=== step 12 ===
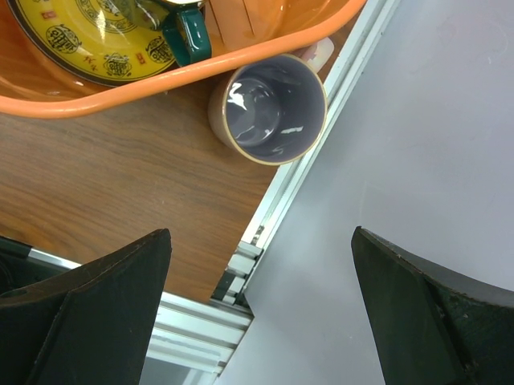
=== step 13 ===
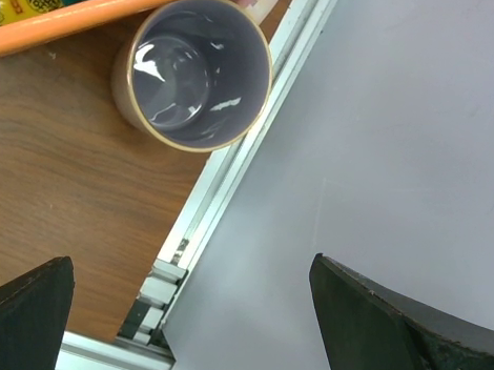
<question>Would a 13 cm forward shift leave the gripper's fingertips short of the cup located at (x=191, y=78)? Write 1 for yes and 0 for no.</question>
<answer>1</answer>
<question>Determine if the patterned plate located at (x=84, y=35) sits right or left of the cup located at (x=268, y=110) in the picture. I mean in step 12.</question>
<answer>left</answer>
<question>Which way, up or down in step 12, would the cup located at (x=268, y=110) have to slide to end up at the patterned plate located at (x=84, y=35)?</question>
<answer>up</answer>
